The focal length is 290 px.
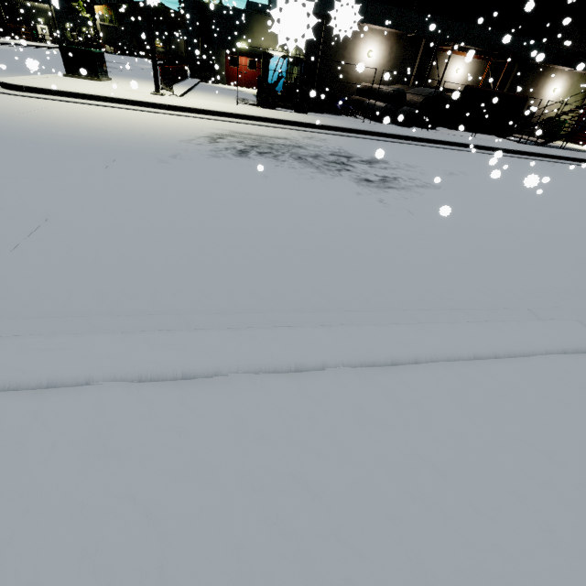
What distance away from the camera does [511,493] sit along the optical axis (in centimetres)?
136

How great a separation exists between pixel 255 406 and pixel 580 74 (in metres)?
36.0

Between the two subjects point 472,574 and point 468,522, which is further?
point 468,522

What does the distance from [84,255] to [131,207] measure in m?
1.28

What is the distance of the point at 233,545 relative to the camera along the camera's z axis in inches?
42.6

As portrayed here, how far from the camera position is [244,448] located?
1.36m

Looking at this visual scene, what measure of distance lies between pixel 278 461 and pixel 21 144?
7266 millimetres

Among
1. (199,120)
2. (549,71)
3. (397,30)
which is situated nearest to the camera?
(199,120)

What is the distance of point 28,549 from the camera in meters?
1.00

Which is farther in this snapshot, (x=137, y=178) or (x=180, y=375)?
(x=137, y=178)

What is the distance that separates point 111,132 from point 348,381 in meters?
8.30

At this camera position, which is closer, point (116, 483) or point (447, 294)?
point (116, 483)

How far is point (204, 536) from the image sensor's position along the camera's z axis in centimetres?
109

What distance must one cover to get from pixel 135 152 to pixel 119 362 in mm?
5834

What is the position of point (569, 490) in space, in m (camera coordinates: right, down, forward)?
(1.33, 0.95, 1.41)

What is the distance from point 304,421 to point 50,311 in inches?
82.7

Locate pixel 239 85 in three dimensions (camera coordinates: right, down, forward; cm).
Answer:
(-477, -1847, 2609)

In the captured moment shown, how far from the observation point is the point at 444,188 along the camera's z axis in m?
6.99

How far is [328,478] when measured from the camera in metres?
1.30

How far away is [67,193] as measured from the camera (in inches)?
155

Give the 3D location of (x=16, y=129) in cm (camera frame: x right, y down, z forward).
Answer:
(-579, -341, 612)

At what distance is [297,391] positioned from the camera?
1650 mm

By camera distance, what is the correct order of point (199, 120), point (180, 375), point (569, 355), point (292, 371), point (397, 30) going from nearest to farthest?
point (180, 375)
point (292, 371)
point (569, 355)
point (199, 120)
point (397, 30)
